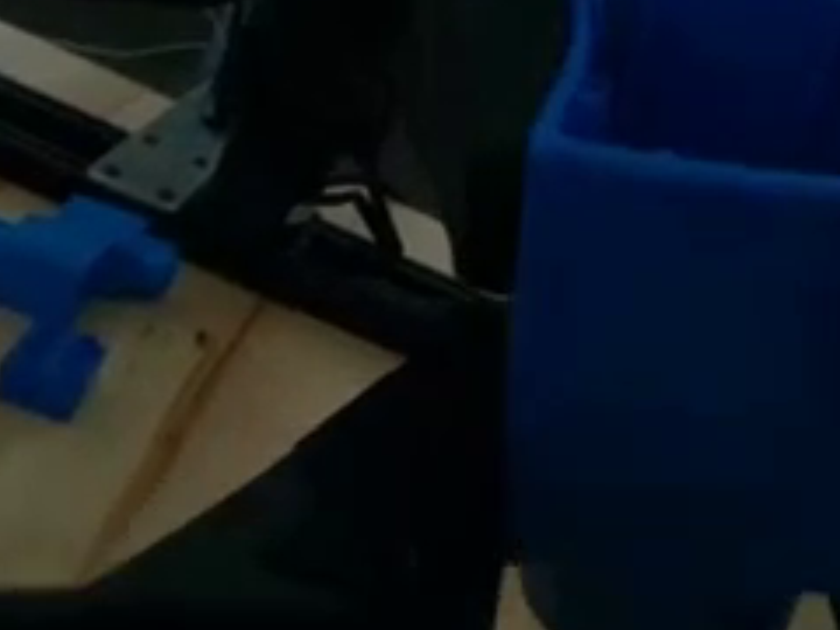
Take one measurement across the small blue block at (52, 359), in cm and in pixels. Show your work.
Actual size ≈ 3.5 cm
Edges: (28, 408), (69, 326)
Size in pixels = sqrt((69 - 28)^2 + (408 - 326)^2) = 92 px
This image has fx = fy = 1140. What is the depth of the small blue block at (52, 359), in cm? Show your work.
Depth = focal length * actual size / size in pixels = 1140 * 3.5 / 92 = 43.4 cm
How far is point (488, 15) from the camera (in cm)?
8.0
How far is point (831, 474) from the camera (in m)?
0.077
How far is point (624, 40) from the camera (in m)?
0.096
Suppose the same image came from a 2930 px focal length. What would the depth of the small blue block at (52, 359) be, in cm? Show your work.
Depth = focal length * actual size / size in pixels = 2930 * 3.5 / 92 = 111.5 cm
